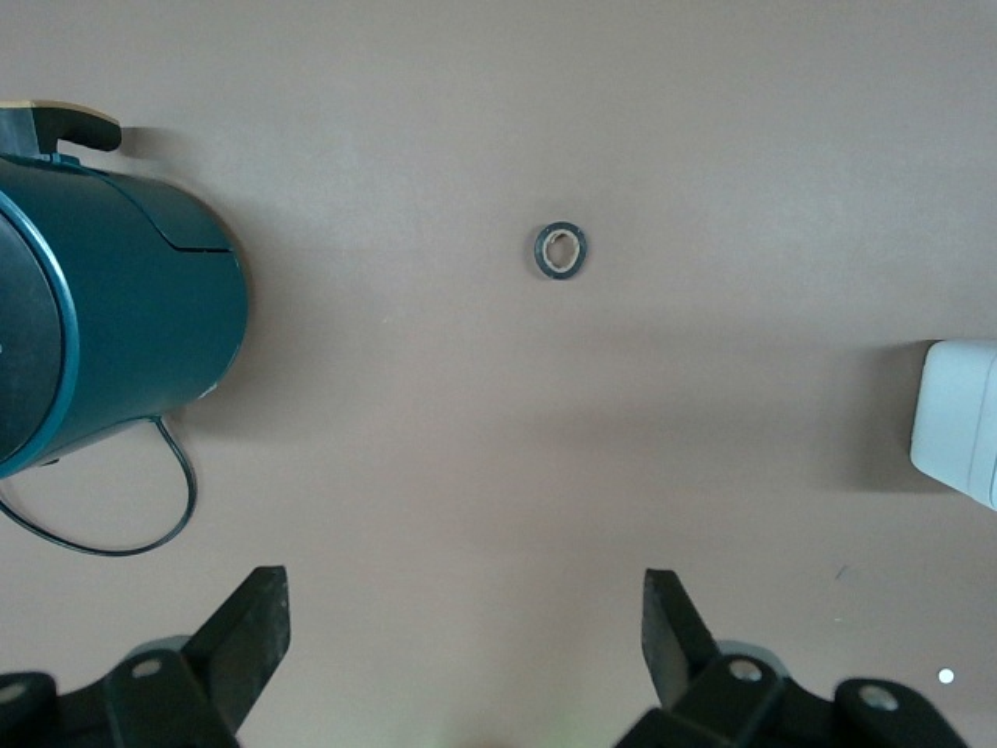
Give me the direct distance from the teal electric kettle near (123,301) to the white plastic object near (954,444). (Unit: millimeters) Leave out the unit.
715
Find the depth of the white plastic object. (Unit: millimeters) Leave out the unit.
566
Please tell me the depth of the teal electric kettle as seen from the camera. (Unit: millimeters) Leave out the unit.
414
